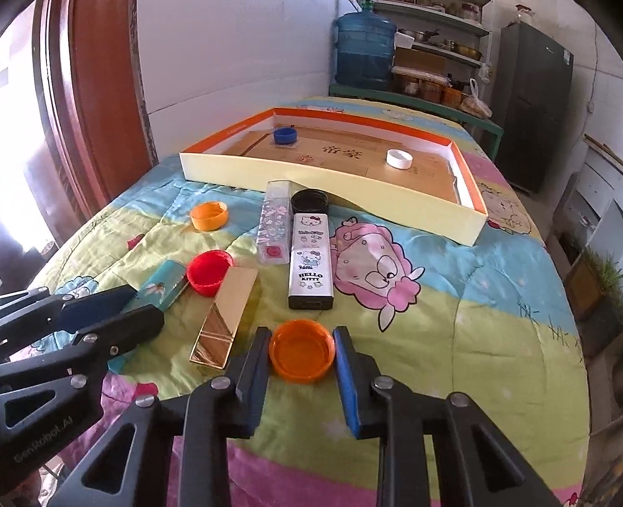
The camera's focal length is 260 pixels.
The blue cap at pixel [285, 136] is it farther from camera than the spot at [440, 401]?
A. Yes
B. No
A
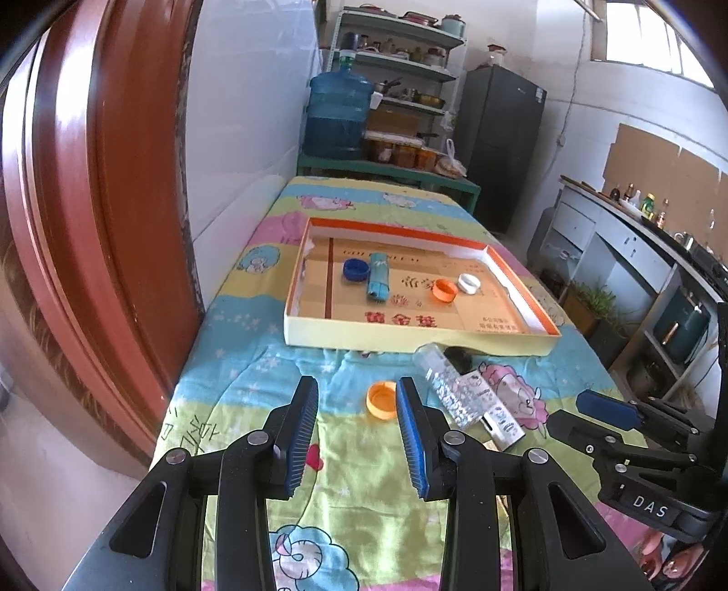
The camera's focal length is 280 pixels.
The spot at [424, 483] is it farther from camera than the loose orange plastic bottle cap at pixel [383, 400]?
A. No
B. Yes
A
